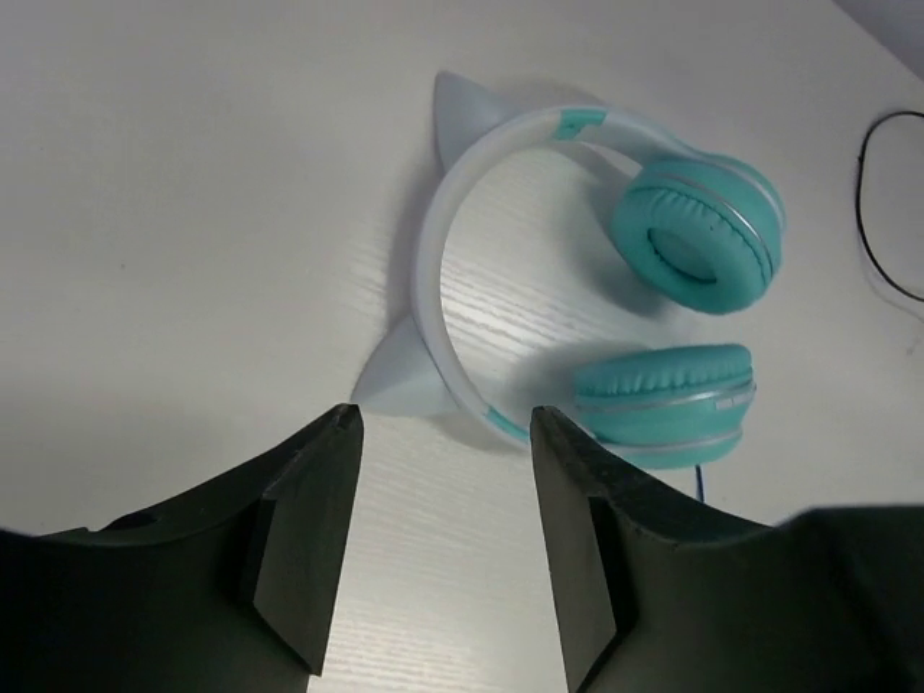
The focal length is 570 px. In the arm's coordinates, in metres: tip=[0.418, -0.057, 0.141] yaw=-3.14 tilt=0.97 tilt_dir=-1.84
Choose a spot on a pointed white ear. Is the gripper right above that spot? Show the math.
Pointed white ear: pixel (469, 111)
Spot straight below the gripper: (357, 397)
Gap right in the image ≈ 0.054 m
Gap up in the image ≈ 0.142 m
Image right, in the arm's axes = (cos(yaw), sin(yaw)) = (cos(-3.14), sin(-3.14)) = (-1.000, -0.002)
Image up, in the arm's axes = (-sin(yaw), cos(yaw)) = (0.002, -1.000)
Move = gap right · image right + gap up · image up = 0.054 · (-1.000, -0.002) + 0.142 · (0.002, -1.000) = (-0.054, -0.142) m
Goal = tip + move = (0.418, -0.057) + (-0.054, -0.142) = (0.364, -0.199) m
Length of the move = √((-0.054)² + (-0.142)²) = 0.152 m
Lined up (within 0.02 m)? 0.152 ≥ 0.02, so no
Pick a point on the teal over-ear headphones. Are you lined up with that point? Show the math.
Teal over-ear headphones: pixel (698, 224)
Spot straight below the gripper: (357, 397)
Gap right in the image ≈ 0.139 m
Gap up in the image ≈ 0.078 m
Image right, in the arm's axes = (cos(yaw), sin(yaw)) = (cos(-3.14), sin(-3.14)) = (-1.000, -0.002)
Image up, in the arm's axes = (-sin(yaw), cos(yaw)) = (0.002, -1.000)
Move = gap right · image right + gap up · image up = 0.139 · (-1.000, -0.002) + 0.078 · (0.002, -1.000) = (-0.139, -0.078) m
Goal = tip + move = (0.418, -0.057) + (-0.139, -0.078) = (0.279, -0.135) m
Length of the move = √((-0.139)² + (-0.078)²) = 0.159 m
Lined up (within 0.02 m)? 0.159 ≥ 0.02, so no
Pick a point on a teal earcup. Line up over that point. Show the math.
Teal earcup: pixel (674, 404)
Spot straight below the gripper: (357, 397)
Gap right in the image ≈ 0.125 m
Gap up in the image ≈ -0.003 m
Image right, in the arm's axes = (cos(yaw), sin(yaw)) = (cos(-3.14), sin(-3.14)) = (-1.000, -0.002)
Image up, in the arm's axes = (-sin(yaw), cos(yaw)) = (0.002, -1.000)
Move = gap right · image right + gap up · image up = 0.125 · (-1.000, -0.002) + (-0.003) · (0.002, -1.000) = (-0.125, 0.003) m
Goal = tip + move = (0.418, -0.057) + (-0.125, 0.003) = (0.293, -0.054) m
Length of the move = √((-0.125)² + 0.003²) = 0.125 m
Already lined up (within 0.02 m)? 0.125 ≥ 0.02, so no
